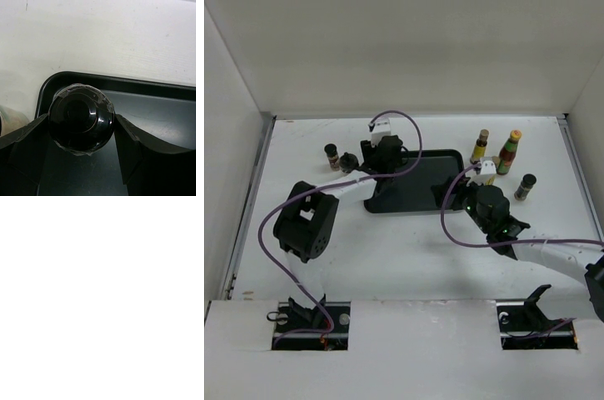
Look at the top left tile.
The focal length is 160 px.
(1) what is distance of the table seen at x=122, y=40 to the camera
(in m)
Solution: 0.279 m
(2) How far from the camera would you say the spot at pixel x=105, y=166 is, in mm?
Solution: 227 mm
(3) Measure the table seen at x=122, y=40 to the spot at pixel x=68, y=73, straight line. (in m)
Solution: 0.117 m
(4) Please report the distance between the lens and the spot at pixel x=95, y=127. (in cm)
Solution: 12.2 cm
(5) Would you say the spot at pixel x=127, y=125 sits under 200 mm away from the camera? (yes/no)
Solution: Yes
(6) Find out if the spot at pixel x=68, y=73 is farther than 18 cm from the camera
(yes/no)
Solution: Yes
